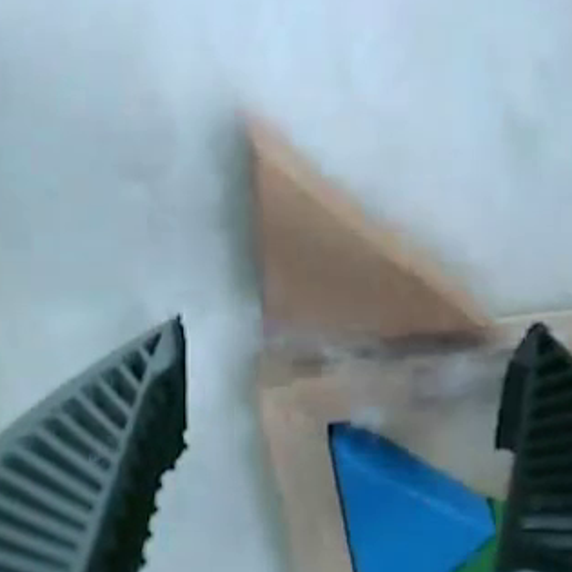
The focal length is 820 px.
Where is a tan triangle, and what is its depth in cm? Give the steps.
Position in the image: (336, 275)
Endpoints: (281, 328), (371, 221)
Span in pixels = √((371 - 281)² + (328 - 221)²) = 140 px
True span ≈ 2.3 cm
Distance from the camera = focal length × true span / span in pixels = 820 × 2.3 / 140 = 13.5 cm
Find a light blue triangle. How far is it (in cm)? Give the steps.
Position in the image: (413, 522)
Endpoints: (348, 532), (486, 504)
Span in pixels = √((486 - 348)² + (532 - 504)²) = 141 px
True span ≈ 2.5 cm
Distance from the camera = focal length × true span / span in pixels = 820 × 2.5 / 141 = 14.5 cm
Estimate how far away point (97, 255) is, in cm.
12.8
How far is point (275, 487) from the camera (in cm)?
14.8
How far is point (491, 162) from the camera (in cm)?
12.1
